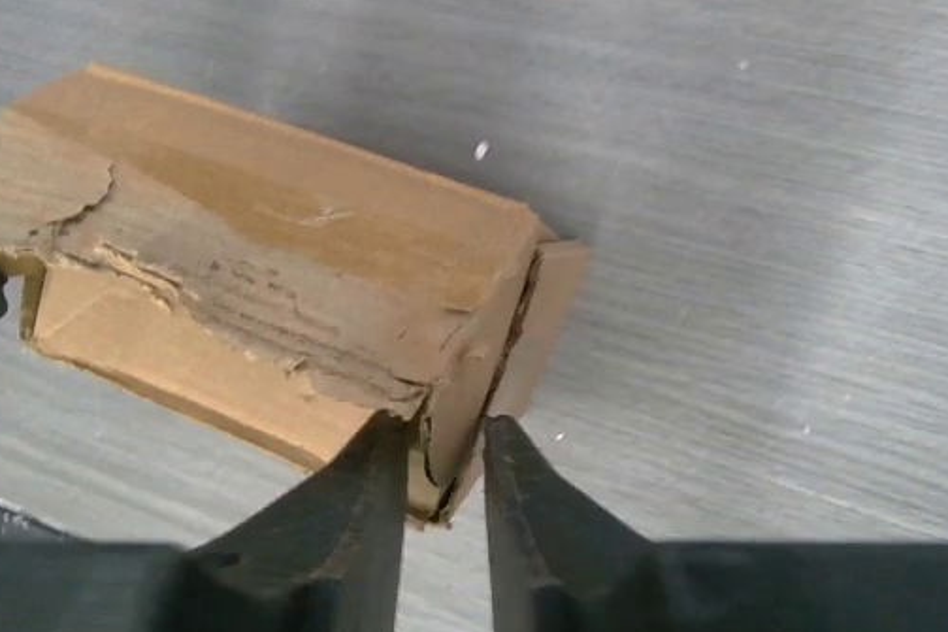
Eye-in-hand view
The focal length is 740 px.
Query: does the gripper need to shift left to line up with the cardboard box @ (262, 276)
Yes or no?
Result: yes
